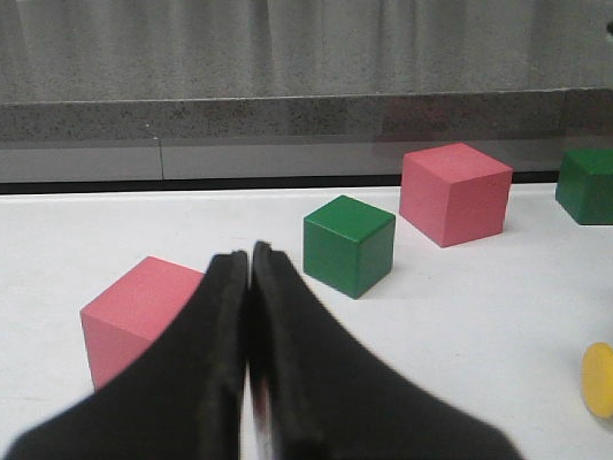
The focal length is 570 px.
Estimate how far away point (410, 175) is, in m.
0.482
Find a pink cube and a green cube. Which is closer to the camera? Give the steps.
Pink cube: at (456, 189), depth ≈ 44.0 cm
Green cube: at (347, 232), depth ≈ 39.3 cm
Comparison: 39.3 < 44.0
Closer: green cube
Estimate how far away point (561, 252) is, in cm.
44.9
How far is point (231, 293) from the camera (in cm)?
9.3
